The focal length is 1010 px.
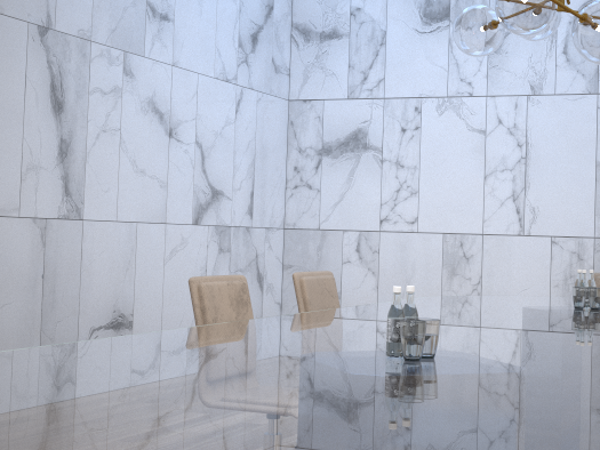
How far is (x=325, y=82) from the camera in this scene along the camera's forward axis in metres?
9.73

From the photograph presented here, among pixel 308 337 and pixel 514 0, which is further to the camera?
pixel 514 0

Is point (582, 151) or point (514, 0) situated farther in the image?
point (582, 151)

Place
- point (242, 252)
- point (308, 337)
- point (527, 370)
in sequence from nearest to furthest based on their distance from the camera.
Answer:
point (527, 370)
point (308, 337)
point (242, 252)

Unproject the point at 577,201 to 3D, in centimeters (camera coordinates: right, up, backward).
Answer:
(241, 20, -861)

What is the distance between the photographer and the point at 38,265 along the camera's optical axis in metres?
6.82

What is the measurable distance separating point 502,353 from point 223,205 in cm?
583

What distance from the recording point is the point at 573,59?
8.66 metres

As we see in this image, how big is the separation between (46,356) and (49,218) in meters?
4.16

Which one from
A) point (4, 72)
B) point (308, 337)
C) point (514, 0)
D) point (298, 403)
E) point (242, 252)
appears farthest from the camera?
point (242, 252)

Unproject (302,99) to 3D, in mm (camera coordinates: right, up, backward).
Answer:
(25, 1216, -9855)

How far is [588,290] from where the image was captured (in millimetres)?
5569

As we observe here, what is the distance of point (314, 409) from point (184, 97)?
6.39m

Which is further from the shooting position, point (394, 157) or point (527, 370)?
point (394, 157)

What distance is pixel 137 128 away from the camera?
7732 mm

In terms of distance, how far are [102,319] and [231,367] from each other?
4.84m

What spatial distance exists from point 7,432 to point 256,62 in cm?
770

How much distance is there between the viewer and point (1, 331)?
258 inches

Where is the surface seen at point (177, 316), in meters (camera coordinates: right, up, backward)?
(-0.97, -0.73, -8.29)

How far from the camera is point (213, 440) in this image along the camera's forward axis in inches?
70.4

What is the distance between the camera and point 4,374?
2554mm

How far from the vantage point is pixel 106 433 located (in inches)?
72.3

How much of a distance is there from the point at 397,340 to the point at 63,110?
4.52 metres
